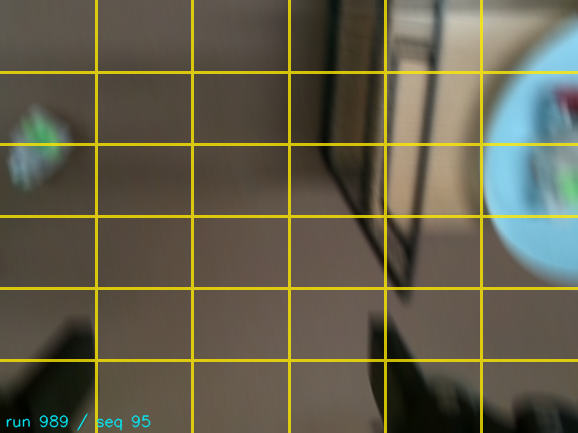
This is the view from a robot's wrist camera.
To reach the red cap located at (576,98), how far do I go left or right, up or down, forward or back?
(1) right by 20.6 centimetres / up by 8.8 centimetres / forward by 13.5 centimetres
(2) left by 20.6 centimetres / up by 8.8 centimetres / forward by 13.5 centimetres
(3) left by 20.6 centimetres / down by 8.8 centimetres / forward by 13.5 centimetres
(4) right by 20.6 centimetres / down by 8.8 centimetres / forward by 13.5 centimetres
1
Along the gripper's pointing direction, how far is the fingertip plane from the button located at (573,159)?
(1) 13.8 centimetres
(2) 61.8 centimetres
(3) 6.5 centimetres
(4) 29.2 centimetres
1
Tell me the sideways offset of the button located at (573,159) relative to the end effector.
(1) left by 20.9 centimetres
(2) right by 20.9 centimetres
2
